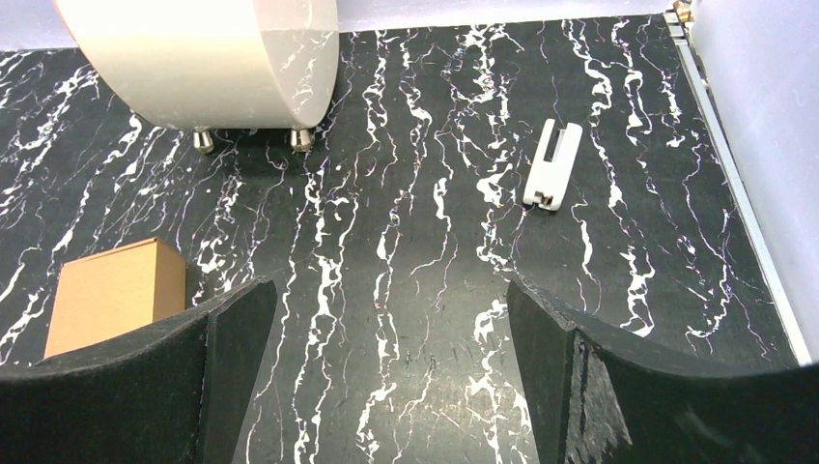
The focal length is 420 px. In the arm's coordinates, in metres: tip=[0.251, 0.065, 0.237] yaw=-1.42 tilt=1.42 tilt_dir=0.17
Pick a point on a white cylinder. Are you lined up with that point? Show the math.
White cylinder: pixel (211, 63)
Spot straight below the gripper: (435, 401)
Gap right in the picture ~ -0.168 m
Gap up in the picture ~ 0.251 m
Picture right, in the arm's axes = (cos(yaw), sin(yaw)) = (cos(-1.42), sin(-1.42)) = (0.150, -0.989)
Picture up, in the arm's axes = (-sin(yaw), cos(yaw)) = (0.989, 0.150)
Move = gap right * picture right + gap up * picture up = -0.168 * (0.150, -0.989) + 0.251 * (0.989, 0.150) = (0.223, 0.204) m
New position = tip + move = (0.251, 0.065) + (0.223, 0.204) = (0.474, 0.269) m
Length of the move = sqrt(0.223**2 + 0.204**2) = 0.302 m
Lined up (within 0.02 m)? 0.302 >= 0.02, so no
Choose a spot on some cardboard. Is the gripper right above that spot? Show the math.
Cardboard: pixel (121, 287)
Spot straight below the gripper: (435, 401)
Gap right in the picture ~ -0.275 m
Gap up in the picture ~ 0.095 m
Picture right, in the arm's axes = (cos(yaw), sin(yaw)) = (cos(-1.42), sin(-1.42)) = (0.150, -0.989)
Picture up, in the arm's axes = (-sin(yaw), cos(yaw)) = (0.989, 0.150)
Move = gap right * picture right + gap up * picture up = -0.275 * (0.150, -0.989) + 0.095 * (0.989, 0.150) = (0.053, 0.286) m
New position = tip + move = (0.251, 0.065) + (0.053, 0.286) = (0.304, 0.351) m
Length of the move = sqrt(0.053**2 + 0.286**2) = 0.291 m
Lined up (within 0.02 m)? 0.291 >= 0.02, so no
